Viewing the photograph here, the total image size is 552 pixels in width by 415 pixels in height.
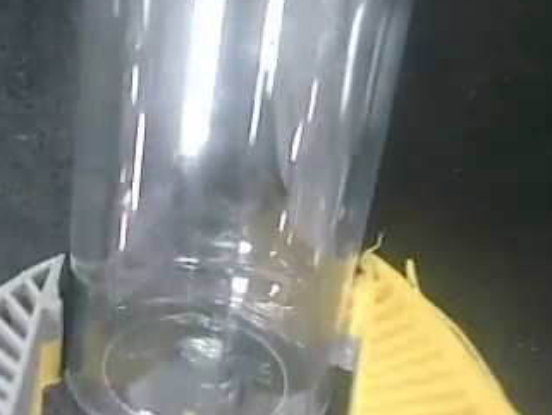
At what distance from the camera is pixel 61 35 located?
12.9 cm

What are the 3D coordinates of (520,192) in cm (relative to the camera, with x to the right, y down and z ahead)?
(4.2, -0.3, 14.2)

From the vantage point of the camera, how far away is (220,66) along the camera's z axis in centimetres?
10.3

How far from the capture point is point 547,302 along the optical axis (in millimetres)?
150

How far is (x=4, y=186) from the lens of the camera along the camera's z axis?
0.139 meters

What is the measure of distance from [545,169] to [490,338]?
0.110 feet

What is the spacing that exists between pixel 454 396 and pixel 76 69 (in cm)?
7.9

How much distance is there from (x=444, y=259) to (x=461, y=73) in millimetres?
34

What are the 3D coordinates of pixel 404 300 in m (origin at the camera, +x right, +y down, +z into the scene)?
(0.019, 0.014, 0.119)

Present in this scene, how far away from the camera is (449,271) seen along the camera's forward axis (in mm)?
147

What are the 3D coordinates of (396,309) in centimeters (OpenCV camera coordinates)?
(1.7, 1.5, 11.8)

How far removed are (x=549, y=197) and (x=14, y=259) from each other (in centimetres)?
9.7

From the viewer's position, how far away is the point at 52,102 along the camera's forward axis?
0.133 meters

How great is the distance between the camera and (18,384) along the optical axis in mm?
98

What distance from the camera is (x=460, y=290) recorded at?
0.149 metres

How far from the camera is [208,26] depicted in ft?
0.332

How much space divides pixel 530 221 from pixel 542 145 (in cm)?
1.4

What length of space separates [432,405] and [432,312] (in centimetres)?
1.8
